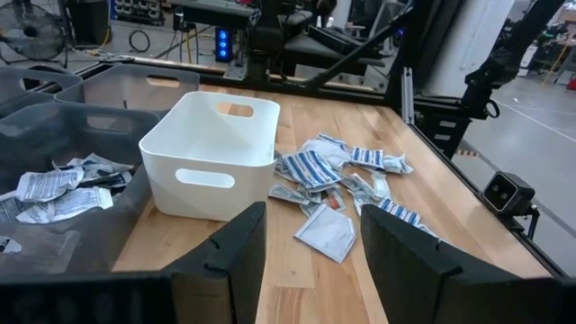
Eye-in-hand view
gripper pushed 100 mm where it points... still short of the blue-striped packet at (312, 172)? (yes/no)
yes

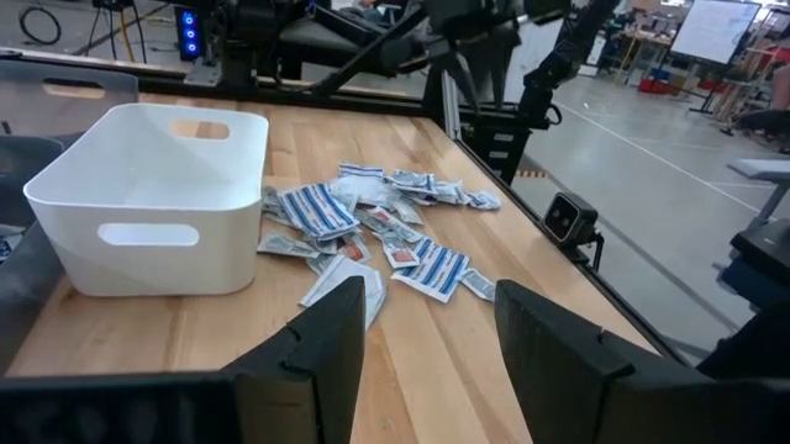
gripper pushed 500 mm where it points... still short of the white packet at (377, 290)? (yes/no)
no

